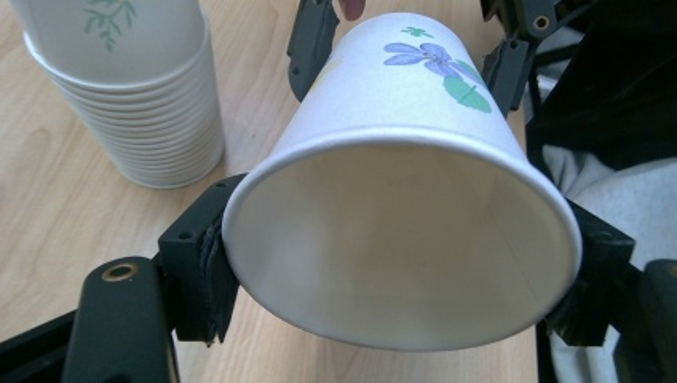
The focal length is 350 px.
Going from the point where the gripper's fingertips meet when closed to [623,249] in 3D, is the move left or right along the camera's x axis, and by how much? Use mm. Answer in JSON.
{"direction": "right", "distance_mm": 42}

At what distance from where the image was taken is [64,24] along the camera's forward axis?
11.9 cm

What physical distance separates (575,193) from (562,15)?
8.12 inches

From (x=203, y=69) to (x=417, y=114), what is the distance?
14.5 cm

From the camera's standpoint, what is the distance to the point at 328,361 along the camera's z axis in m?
0.199

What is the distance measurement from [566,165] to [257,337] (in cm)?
31.5

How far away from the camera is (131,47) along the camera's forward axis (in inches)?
5.13

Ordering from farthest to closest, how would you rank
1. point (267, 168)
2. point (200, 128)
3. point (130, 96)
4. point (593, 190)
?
point (593, 190) → point (200, 128) → point (130, 96) → point (267, 168)

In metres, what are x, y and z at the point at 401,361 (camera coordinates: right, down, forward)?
(0.038, 0.102, 0.207)

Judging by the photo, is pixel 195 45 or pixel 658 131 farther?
pixel 658 131

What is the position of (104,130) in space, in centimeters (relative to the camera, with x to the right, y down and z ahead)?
(-11.5, -3.0, 16.9)

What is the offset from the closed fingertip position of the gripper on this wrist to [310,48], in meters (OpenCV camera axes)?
(-0.020, -0.063, 0.020)

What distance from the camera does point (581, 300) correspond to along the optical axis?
0.218ft

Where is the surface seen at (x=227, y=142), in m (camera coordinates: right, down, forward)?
(-0.079, -0.035, 0.246)

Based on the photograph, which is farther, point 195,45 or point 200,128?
point 200,128

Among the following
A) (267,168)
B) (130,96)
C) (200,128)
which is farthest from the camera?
(200,128)

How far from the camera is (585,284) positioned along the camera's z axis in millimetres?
65

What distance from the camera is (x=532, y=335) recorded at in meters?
0.231

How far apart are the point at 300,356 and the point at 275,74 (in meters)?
0.209

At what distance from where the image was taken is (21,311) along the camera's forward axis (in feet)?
0.588

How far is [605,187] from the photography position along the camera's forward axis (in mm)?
260

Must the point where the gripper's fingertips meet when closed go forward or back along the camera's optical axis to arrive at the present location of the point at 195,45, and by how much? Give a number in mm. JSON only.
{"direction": "forward", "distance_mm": 39}

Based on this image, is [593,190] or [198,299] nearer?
[198,299]

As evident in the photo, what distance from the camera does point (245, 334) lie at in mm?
196

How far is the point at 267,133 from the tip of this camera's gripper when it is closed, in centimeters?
16.3

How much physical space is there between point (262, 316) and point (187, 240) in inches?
6.04

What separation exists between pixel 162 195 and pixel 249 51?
14.1 cm
